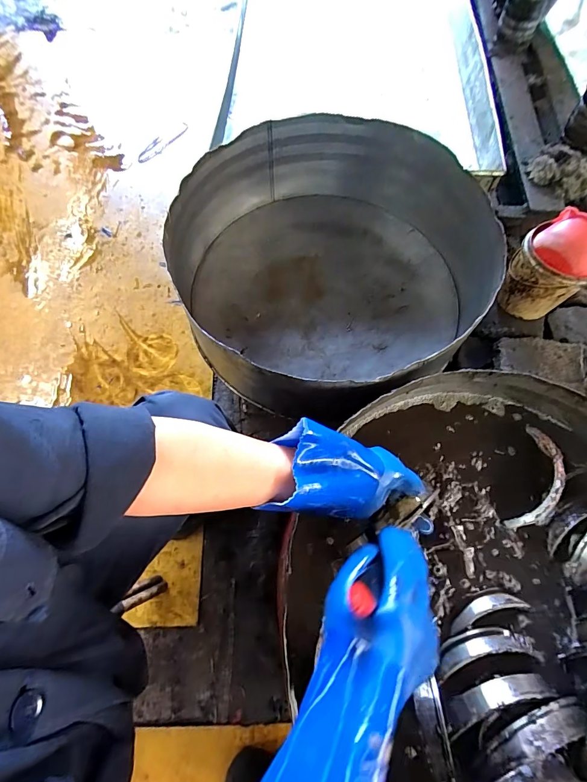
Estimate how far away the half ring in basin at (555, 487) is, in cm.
53.6
